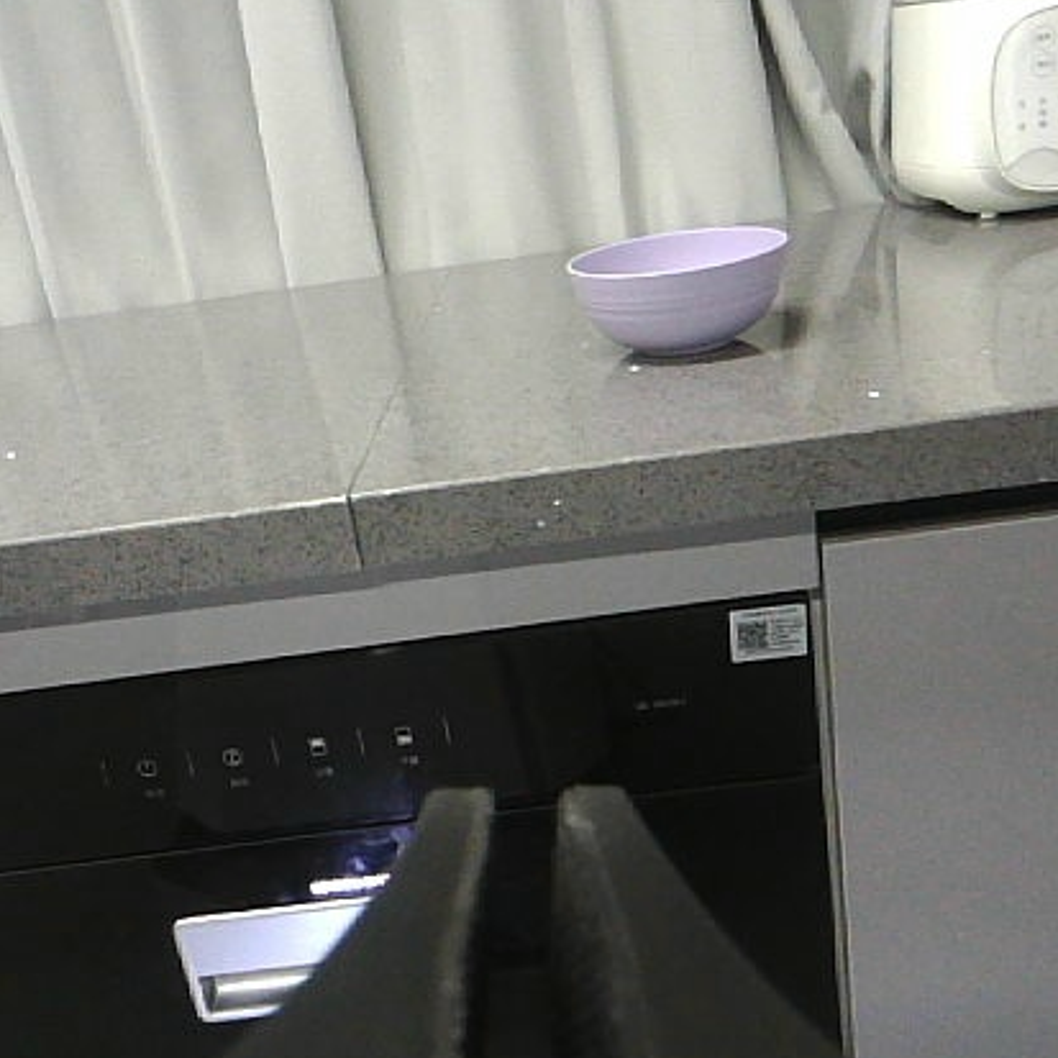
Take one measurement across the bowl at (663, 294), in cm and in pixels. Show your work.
Real size ≈ 11.5 cm
Opposite edges: (578, 304), (777, 282)
Apparent size = √((777 − 578)² + (304 − 282)²) = 200 px
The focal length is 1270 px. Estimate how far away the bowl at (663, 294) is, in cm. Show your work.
Distance from the camera = focal length × real size / apparent size = 1270 × 11.5 / 200 = 73.0 cm
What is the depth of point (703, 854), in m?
0.712
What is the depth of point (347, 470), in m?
0.655
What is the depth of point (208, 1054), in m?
0.073
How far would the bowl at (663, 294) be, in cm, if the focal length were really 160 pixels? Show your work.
Distance from the camera = focal length × real size / apparent size = 160 × 11.5 / 200 = 9.2 cm
